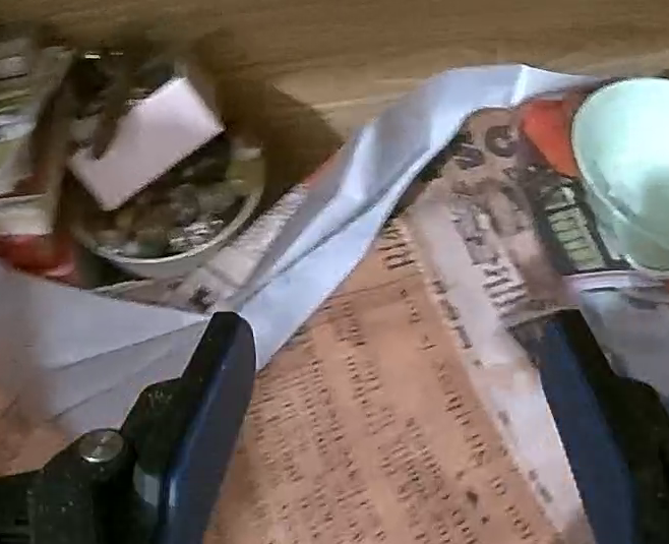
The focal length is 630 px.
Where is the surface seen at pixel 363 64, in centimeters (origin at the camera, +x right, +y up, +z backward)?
(1.6, 12.3, -35.8)

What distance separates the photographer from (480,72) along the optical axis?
37.5 cm

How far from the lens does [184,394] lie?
0.322 feet

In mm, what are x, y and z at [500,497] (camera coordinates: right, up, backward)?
(68, -99, -250)

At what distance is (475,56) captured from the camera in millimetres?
369

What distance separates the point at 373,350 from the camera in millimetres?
302

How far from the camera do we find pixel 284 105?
1.205 feet

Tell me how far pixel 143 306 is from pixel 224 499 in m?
0.101

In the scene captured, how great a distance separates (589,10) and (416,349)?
245 mm

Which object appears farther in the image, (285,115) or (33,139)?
(285,115)

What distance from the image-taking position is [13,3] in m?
0.279

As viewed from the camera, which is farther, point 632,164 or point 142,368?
point 632,164

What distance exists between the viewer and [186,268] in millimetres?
307

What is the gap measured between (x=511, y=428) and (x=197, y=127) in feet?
0.656

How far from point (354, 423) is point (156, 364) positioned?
9.8cm

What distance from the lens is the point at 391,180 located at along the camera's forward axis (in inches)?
14.07

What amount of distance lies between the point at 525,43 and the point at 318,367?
0.789ft

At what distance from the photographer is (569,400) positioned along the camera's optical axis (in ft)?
0.327

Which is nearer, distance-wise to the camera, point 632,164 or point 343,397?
point 343,397

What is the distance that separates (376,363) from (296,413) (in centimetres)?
4.6

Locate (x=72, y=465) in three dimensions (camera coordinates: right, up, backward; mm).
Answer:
(-36, -27, -78)

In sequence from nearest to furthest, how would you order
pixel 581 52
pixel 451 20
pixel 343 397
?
pixel 343 397 → pixel 451 20 → pixel 581 52

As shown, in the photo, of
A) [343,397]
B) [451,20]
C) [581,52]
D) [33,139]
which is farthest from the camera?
[581,52]
